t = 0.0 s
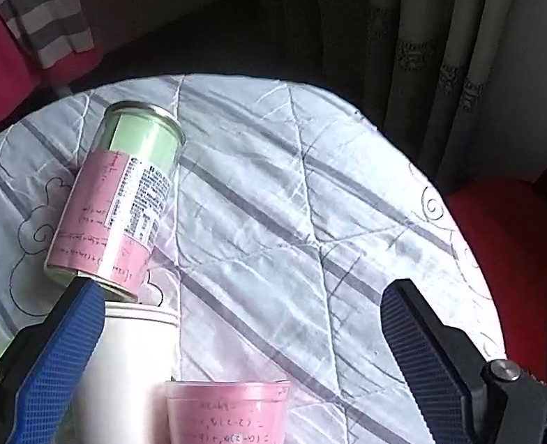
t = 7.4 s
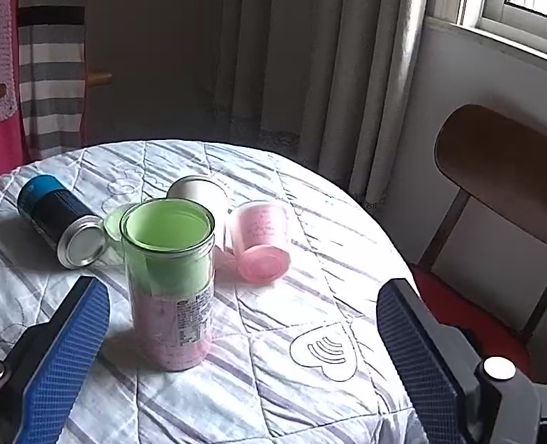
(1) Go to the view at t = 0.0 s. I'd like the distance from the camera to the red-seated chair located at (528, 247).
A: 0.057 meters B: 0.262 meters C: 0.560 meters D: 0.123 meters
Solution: C
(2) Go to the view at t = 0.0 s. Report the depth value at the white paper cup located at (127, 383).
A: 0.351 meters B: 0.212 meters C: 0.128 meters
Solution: B
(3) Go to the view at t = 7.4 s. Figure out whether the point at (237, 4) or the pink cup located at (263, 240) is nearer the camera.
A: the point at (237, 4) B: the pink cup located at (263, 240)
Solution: B
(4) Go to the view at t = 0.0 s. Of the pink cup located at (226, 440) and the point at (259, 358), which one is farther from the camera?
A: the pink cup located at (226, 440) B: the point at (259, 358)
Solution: B
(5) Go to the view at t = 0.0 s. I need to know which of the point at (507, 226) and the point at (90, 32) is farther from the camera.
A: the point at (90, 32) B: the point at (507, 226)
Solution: A
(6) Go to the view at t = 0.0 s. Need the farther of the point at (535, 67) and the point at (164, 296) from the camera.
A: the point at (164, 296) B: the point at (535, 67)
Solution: B
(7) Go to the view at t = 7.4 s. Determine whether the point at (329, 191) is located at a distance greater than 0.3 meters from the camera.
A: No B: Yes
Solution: B
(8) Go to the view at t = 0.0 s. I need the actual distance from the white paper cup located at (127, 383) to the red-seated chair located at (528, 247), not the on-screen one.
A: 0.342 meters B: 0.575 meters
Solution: B
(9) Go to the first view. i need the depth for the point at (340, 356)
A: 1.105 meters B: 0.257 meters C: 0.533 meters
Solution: B
